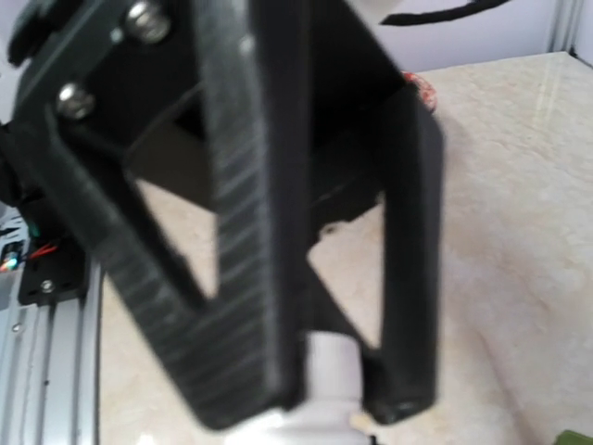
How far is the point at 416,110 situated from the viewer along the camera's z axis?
0.377ft

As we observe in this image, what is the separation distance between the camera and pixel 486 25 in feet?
2.27

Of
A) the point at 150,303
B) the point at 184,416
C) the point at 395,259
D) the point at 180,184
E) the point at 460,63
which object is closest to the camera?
the point at 150,303

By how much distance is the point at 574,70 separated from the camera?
0.63 metres

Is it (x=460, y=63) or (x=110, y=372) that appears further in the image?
(x=460, y=63)

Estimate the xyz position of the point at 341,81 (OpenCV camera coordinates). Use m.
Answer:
(0.012, -0.035, 0.113)

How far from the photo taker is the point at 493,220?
0.43 m

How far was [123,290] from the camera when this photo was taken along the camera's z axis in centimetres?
6.8

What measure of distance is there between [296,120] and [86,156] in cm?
4.2

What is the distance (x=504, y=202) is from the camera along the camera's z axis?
0.45m

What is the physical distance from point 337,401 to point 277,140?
4.6 cm

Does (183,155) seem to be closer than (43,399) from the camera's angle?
Yes

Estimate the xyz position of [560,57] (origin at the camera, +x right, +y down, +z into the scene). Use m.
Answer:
(0.427, -0.264, 0.669)

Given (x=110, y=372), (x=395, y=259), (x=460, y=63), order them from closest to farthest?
(x=395, y=259), (x=110, y=372), (x=460, y=63)

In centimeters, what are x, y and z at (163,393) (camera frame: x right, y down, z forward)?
(-9.6, 12.8, 33.6)

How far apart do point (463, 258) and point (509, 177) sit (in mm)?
132

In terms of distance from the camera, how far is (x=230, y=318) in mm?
57

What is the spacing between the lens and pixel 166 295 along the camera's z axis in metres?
0.06

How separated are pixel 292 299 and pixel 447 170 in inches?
18.48

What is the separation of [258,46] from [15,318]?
0.43m

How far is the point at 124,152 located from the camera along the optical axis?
0.09 meters

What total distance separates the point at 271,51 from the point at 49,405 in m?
0.37

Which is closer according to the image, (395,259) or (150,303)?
(150,303)
